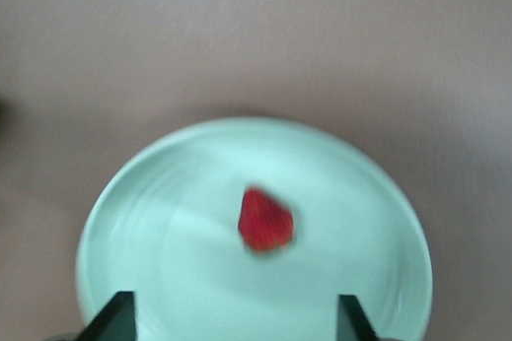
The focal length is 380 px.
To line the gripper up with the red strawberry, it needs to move 1.2 centimetres to the right.
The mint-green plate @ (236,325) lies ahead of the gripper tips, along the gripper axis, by 8.2 centimetres.
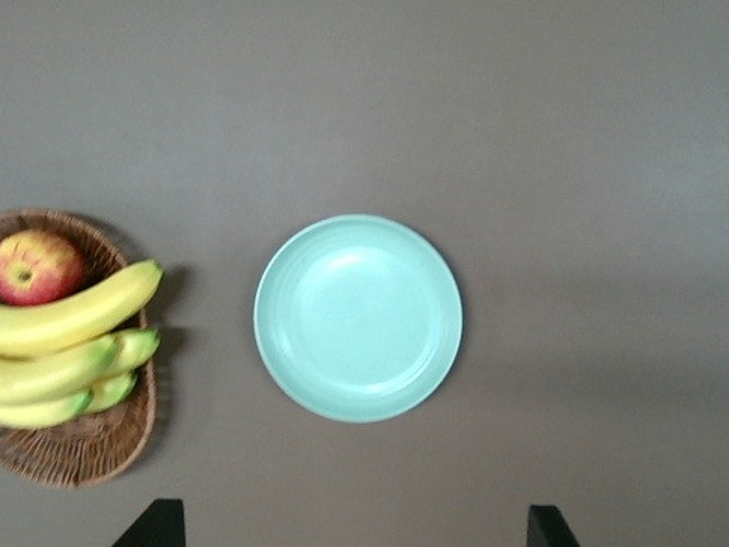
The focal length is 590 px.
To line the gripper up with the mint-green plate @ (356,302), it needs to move 2.7 centimetres to the left.
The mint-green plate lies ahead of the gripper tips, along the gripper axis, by 41.6 centimetres.
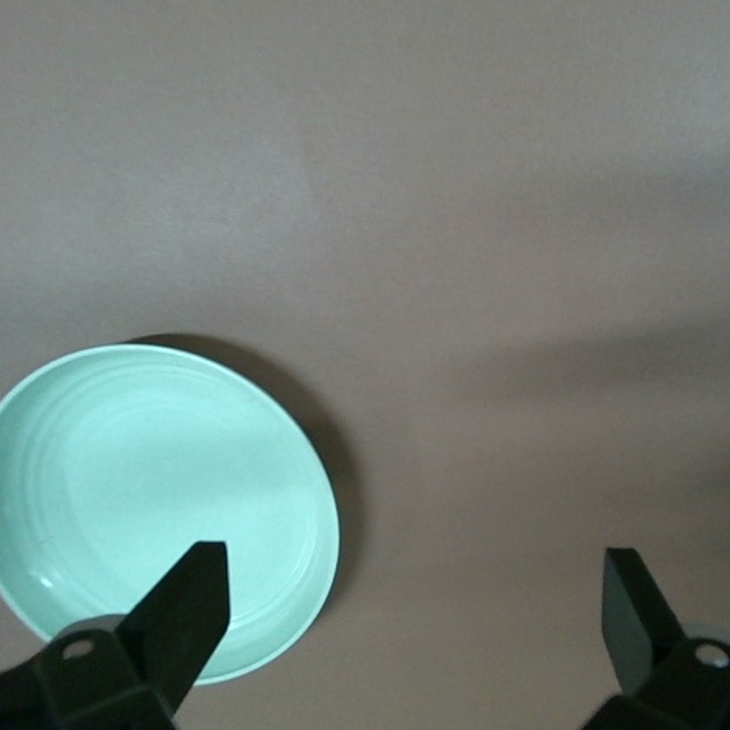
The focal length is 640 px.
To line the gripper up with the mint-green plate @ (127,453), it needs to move 17.2 centimetres to the left.
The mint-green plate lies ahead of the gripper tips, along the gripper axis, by 18.6 centimetres.
